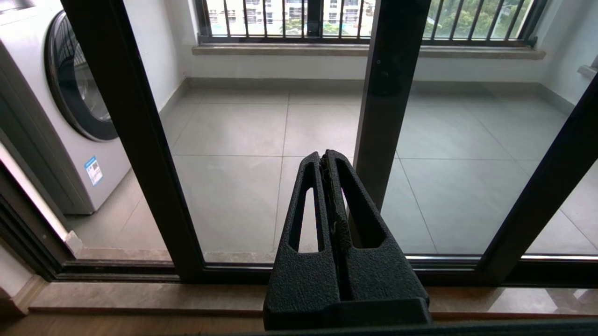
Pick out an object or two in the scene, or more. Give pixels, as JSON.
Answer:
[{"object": "floor track", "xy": [117, 268]}]

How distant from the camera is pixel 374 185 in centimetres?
61.4
